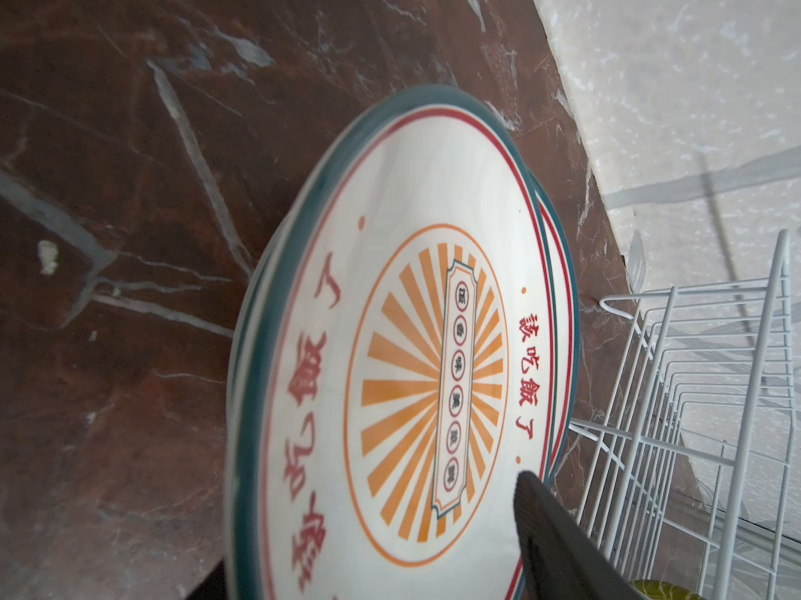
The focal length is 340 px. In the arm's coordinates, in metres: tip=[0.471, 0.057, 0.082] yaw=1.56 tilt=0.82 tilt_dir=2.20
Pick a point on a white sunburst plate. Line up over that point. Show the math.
White sunburst plate: at (394, 378)
Spot straight below the gripper: (349, 445)
Gap right in the image ≈ 0.022 m
Gap up in the image ≈ 0.019 m
Image right, in the arm's axes = (cos(yaw), sin(yaw)) = (cos(1.56), sin(1.56)) = (0.011, 1.000)
Image up, in the arm's axes = (-sin(yaw), cos(yaw)) = (-1.000, 0.011)
Move = gap right × image right + gap up × image up = 0.022 × (0.011, 1.000) + 0.019 × (-1.000, 0.011) = (-0.019, 0.022) m
Target = tip + move = (0.471, 0.057) + (-0.019, 0.022) = (0.452, 0.079) m
Distance to move = √((-0.019)² + 0.022²) = 0.029 m
Lined up to begin with (within 0.02 m)? 0.029 ≥ 0.02, so no
